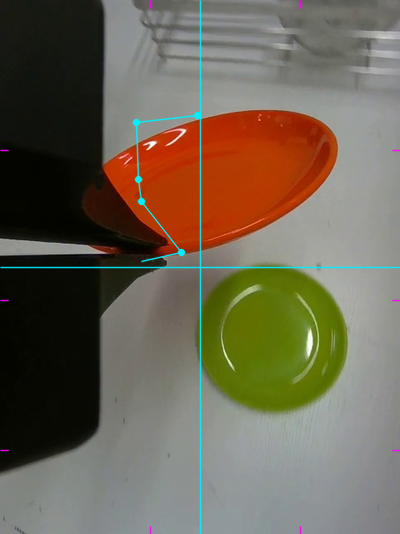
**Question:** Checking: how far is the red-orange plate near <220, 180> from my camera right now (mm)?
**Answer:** 206

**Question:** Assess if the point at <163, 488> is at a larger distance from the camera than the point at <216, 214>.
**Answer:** Yes.

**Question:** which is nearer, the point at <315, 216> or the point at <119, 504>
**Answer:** point at <119, 504>

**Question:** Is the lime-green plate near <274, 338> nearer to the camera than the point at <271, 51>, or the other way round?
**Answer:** lime-green plate near <274, 338>

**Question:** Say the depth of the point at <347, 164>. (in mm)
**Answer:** 416

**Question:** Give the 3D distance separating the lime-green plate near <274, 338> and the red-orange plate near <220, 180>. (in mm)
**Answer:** 202

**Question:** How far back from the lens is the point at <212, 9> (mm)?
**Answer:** 555

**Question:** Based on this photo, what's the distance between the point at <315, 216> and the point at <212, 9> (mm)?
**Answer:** 430

